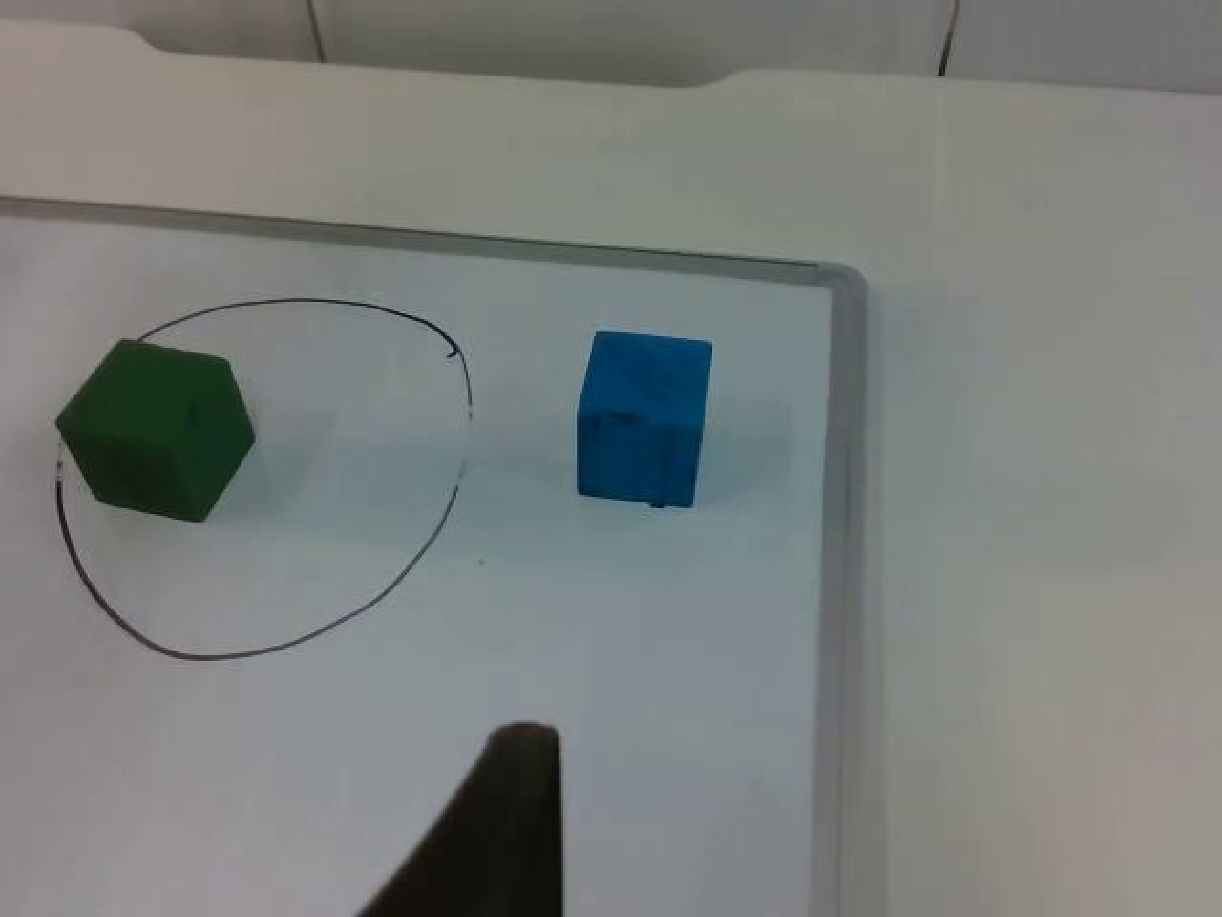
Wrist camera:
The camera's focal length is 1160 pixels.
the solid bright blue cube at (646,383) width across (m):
0.05
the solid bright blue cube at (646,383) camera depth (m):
0.46
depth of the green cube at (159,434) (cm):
45
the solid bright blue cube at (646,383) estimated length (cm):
7
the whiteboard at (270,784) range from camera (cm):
41
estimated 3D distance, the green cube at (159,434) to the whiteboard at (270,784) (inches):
6
